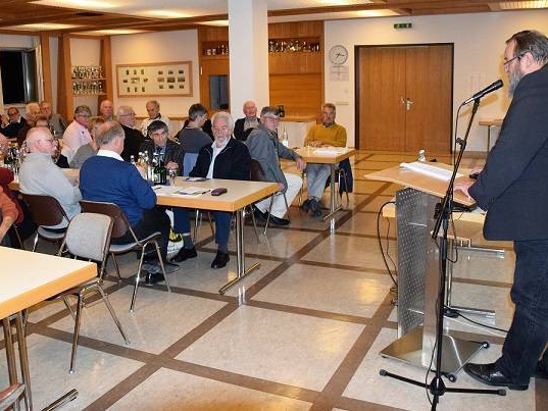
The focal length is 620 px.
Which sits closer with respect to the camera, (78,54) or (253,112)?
(253,112)

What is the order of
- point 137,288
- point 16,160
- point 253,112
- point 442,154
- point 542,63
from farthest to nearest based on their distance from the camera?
point 442,154 > point 253,112 > point 16,160 > point 137,288 > point 542,63

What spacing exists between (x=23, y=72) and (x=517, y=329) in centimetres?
1280

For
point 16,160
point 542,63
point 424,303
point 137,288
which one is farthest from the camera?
point 16,160

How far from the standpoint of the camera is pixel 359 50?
1279 cm

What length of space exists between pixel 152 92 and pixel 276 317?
38.5 ft

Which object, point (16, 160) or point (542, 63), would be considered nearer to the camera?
point (542, 63)

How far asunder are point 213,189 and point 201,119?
1.99 meters

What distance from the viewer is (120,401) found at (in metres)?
3.02

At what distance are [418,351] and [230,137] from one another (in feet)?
9.02

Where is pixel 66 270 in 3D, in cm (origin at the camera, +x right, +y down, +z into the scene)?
(-91, 29, 269)

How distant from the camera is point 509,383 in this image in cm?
307

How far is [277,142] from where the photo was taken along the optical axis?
666 centimetres

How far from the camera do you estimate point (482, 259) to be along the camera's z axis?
5324 mm

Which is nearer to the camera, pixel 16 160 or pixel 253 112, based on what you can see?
pixel 16 160

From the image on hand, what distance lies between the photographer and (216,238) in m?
5.27

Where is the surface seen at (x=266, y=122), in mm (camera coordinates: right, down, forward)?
(-79, -898, 6717)

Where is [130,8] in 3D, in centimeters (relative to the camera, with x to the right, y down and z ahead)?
(-226, -309, 962)

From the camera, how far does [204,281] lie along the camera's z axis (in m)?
4.81

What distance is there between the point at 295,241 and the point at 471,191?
3282mm

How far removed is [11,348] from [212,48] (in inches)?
482

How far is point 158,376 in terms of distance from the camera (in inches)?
129

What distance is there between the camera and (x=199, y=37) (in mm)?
14087
